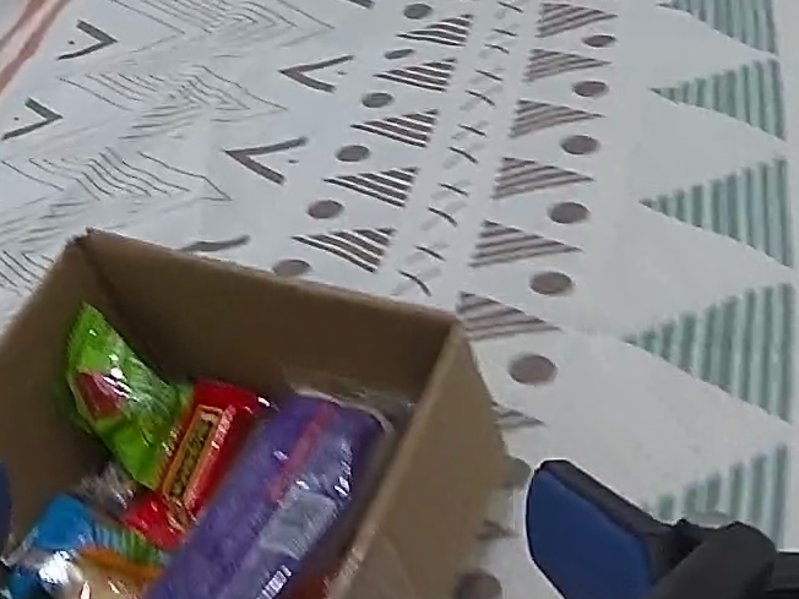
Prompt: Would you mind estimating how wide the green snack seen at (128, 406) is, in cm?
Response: 3.2 cm

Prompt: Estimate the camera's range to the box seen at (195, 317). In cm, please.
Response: 33.2 cm

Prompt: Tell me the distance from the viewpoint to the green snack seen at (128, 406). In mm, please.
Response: 329 mm

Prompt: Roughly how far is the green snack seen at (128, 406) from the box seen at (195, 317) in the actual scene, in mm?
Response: 41 mm

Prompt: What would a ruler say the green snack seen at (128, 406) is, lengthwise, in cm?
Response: 5.1 cm

